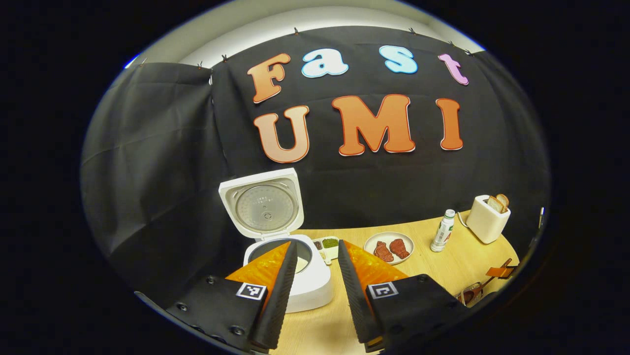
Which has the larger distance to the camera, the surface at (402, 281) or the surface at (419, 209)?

That's the surface at (419, 209).

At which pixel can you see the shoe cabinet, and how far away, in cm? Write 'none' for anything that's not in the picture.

none

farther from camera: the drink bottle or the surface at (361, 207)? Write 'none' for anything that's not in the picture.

That's the surface at (361, 207).

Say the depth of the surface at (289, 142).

That's 77.4 cm.

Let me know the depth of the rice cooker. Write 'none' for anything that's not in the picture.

27.1 cm or so.

